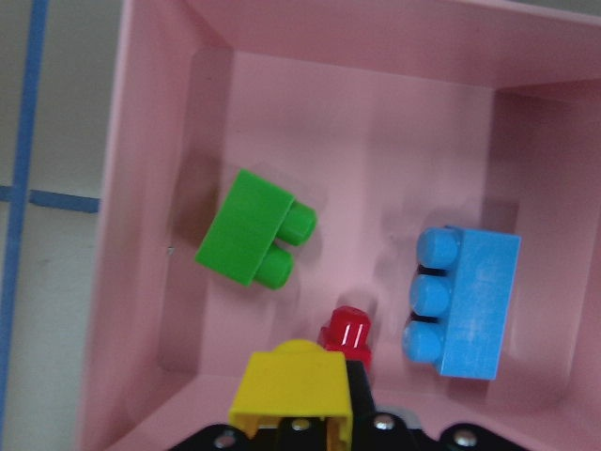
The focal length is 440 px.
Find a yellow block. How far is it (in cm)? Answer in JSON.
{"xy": [299, 380], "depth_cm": 13.5}
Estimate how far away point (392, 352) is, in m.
0.31
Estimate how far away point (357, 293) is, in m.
0.31
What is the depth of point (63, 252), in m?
0.29
